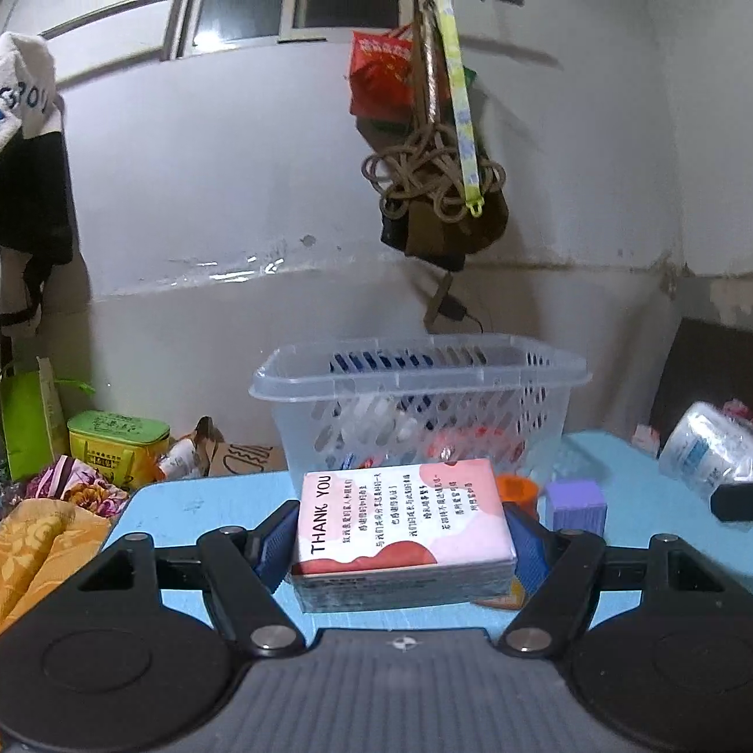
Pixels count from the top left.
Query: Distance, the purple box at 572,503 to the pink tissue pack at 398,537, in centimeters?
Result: Around 18.7 cm.
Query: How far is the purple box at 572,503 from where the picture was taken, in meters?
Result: Looks like 0.268 m.
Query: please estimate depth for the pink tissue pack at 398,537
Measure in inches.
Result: Depth: 4.9 in.
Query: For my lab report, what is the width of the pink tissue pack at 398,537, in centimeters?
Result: About 6.4 cm.
